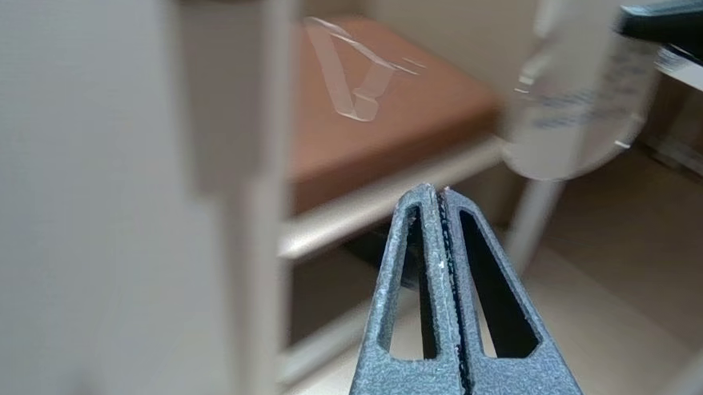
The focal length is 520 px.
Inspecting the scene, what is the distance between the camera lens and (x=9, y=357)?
1.363ft

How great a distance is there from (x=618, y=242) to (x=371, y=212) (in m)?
1.018

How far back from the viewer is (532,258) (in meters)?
1.425

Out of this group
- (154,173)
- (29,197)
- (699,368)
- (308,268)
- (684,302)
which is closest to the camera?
(29,197)

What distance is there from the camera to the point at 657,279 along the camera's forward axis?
1431 mm

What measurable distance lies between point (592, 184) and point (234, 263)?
4.932 feet

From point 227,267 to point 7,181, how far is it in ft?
0.751

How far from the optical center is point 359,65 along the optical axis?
1081mm

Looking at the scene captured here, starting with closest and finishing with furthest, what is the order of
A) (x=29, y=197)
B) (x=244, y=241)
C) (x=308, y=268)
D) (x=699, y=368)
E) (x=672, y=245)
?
(x=29, y=197) < (x=244, y=241) < (x=699, y=368) < (x=308, y=268) < (x=672, y=245)

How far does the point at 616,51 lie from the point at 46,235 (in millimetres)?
384

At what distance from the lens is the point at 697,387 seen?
987 mm

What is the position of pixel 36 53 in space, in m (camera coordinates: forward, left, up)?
(0.323, 0.185, 0.085)

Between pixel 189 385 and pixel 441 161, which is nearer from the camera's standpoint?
pixel 189 385

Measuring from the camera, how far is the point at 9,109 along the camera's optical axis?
32.9cm

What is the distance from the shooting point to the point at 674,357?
1.238m

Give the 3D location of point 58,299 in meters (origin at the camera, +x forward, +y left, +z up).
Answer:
(0.420, 0.229, -0.081)

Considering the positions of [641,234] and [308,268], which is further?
[641,234]

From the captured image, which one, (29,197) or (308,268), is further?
(308,268)

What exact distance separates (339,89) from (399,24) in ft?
1.167

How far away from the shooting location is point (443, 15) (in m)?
1.137

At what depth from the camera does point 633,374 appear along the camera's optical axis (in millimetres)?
1187

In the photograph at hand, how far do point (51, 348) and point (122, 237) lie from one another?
112mm

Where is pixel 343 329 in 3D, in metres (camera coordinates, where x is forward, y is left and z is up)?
(1.130, 0.015, -0.291)
